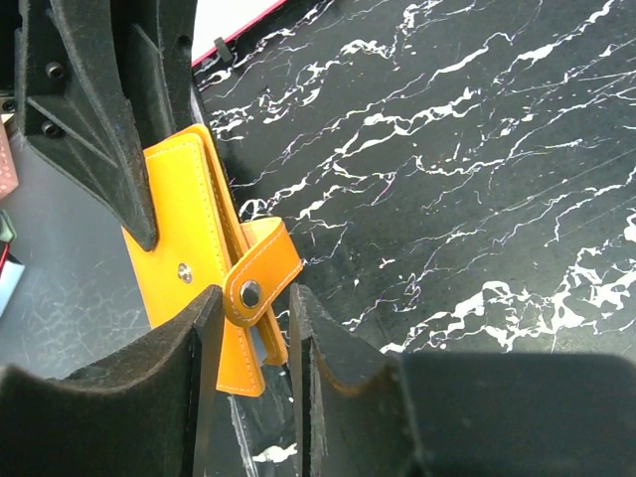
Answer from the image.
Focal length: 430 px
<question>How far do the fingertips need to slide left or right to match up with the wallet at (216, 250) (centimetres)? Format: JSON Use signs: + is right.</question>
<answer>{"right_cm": -1.4}</answer>
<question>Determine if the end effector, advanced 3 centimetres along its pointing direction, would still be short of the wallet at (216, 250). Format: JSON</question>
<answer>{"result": false}</answer>
